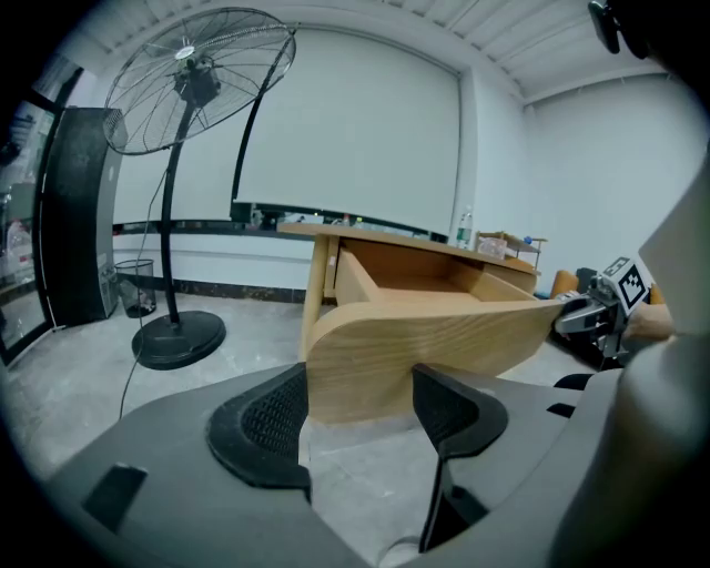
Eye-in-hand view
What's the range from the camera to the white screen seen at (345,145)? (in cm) Roughly 98.2 cm.
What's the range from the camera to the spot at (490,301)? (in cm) Roughly 31.8 cm.
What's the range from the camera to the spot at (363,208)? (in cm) Roughly 113.6 cm.
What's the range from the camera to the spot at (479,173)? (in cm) Roughly 104.9 cm.
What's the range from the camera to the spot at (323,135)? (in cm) Roughly 92.8 cm.
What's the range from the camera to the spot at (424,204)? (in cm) Roughly 123.0 cm.
